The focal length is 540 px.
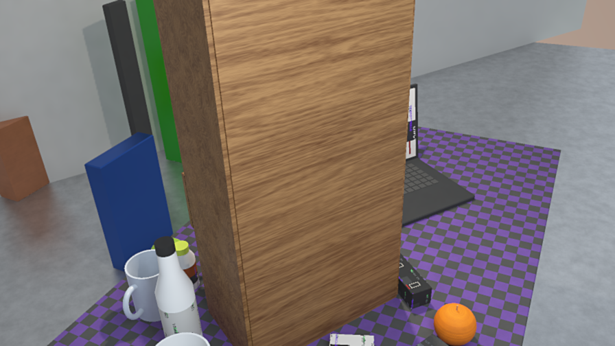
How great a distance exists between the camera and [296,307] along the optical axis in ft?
2.87

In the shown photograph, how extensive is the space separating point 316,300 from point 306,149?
0.930 feet

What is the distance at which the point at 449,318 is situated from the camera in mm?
891

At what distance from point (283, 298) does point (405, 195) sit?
54.5 cm

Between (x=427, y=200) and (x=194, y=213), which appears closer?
(x=194, y=213)

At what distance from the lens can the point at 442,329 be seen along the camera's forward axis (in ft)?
2.94

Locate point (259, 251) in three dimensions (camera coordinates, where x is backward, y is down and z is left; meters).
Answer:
(-0.779, 0.113, 0.069)

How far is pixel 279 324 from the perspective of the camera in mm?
869

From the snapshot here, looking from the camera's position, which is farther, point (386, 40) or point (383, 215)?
point (383, 215)

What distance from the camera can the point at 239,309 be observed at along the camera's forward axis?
831 mm

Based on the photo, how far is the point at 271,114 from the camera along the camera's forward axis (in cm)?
69.3

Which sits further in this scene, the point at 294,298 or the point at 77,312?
the point at 77,312

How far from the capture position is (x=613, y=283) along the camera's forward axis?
2113 millimetres

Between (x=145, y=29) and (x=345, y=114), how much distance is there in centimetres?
224.3

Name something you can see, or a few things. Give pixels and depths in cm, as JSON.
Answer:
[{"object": "bottle", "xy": [174, 292], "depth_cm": 83.7}]

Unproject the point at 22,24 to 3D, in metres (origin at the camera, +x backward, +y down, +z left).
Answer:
(-2.568, -0.702, 1.348)

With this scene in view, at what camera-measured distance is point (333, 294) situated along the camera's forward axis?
0.92m

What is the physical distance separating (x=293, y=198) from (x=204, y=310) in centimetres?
36.8
